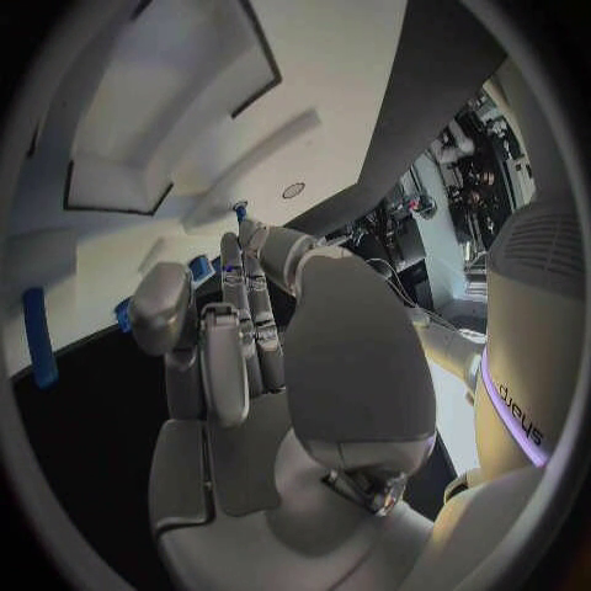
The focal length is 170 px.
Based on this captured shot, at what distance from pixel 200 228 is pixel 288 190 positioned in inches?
3.17

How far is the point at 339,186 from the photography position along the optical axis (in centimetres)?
20.0

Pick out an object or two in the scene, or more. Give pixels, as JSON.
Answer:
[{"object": "blue bar", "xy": [38, 335]}]

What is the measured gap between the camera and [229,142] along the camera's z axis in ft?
0.215

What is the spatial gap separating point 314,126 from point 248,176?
47mm

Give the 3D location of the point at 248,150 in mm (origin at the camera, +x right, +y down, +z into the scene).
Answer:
(-25, -64, 78)

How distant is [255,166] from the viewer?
87 mm

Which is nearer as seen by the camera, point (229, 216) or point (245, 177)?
point (245, 177)

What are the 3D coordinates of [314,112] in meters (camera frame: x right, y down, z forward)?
(0.012, -0.081, 0.071)

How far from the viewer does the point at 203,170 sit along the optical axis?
2.86 inches

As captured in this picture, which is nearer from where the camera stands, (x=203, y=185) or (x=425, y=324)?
(x=203, y=185)

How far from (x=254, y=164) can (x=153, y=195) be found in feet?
0.191

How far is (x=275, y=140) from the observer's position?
0.257ft

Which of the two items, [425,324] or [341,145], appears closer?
[341,145]

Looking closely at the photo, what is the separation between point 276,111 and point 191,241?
115mm

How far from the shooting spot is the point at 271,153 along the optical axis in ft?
0.272

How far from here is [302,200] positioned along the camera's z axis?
18.3 centimetres

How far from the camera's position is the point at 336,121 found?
0.083 meters
